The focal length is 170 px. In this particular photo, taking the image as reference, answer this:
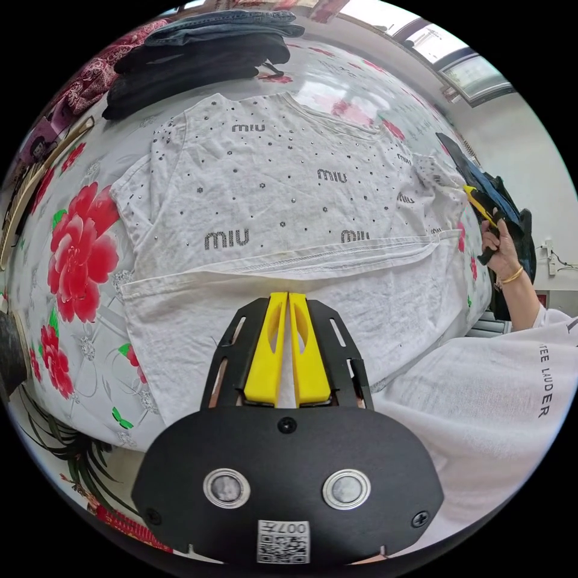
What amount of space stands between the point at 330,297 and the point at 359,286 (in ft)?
0.146

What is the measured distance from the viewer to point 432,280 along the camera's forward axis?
249 millimetres

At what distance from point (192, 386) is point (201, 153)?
0.276 metres

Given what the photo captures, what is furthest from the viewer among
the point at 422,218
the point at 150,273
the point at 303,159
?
the point at 422,218

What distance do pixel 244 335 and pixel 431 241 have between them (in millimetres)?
365

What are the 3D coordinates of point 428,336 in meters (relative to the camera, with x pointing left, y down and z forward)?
(-0.245, 0.076, 0.234)

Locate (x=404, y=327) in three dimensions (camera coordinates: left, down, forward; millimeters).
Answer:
(-174, 52, 223)

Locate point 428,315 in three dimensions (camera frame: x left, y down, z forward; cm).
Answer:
(-24.7, 3.8, 24.1)

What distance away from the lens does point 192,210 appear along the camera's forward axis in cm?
15.2

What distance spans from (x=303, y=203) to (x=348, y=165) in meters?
0.117

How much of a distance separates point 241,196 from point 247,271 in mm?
87

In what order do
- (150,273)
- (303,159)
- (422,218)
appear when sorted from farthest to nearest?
(422,218)
(303,159)
(150,273)

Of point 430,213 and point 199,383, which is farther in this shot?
point 430,213

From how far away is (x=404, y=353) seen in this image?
217mm

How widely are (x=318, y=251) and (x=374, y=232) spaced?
98 millimetres

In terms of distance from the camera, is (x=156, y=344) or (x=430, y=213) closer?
(x=156, y=344)

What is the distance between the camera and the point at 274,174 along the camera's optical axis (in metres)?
0.177

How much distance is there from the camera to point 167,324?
0.479 ft

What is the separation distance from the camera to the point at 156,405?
0.132m

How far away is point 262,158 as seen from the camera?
0.566ft

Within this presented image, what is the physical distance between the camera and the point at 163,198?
141 millimetres

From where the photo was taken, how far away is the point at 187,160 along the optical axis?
147 mm

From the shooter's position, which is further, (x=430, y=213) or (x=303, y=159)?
(x=430, y=213)
